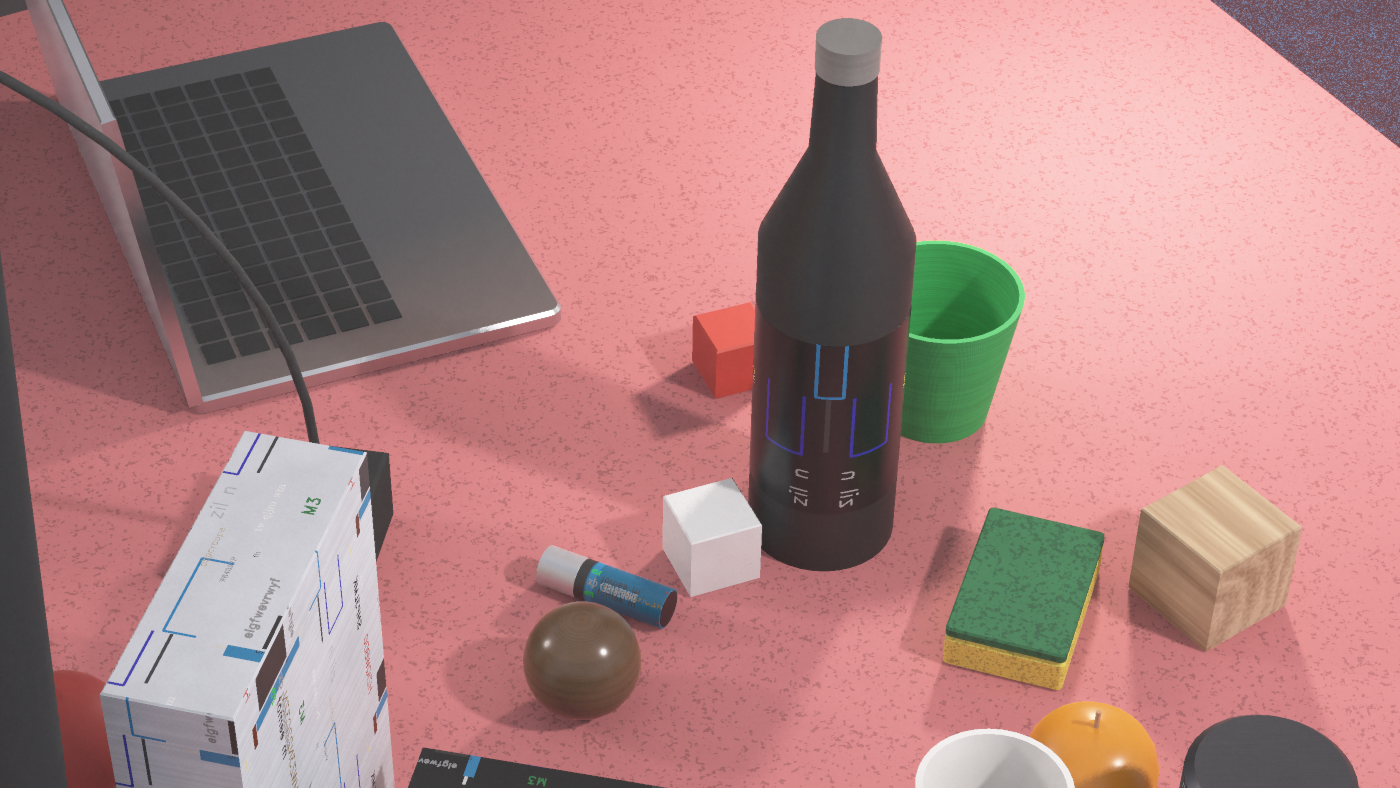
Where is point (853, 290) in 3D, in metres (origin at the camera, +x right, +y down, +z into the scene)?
(0.072, -0.049, 1.324)

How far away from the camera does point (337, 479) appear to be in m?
1.16

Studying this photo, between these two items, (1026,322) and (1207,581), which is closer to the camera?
(1207,581)

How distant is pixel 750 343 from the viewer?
1.53m

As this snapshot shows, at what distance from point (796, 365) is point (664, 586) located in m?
0.14

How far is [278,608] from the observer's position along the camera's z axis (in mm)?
1104

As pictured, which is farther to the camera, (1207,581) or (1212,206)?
(1212,206)

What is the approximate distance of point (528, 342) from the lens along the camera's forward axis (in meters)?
1.58

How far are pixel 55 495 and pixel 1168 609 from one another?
57.8cm

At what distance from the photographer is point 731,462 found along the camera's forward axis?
1506mm

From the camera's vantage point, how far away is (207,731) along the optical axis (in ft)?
3.50

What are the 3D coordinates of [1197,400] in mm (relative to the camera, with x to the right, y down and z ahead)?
(273, 4, 1550)

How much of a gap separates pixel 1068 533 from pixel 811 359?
177 mm

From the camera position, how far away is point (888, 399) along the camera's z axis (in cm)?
138.4

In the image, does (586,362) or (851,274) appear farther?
(586,362)

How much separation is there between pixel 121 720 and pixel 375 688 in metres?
0.19

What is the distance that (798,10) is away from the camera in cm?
183.7
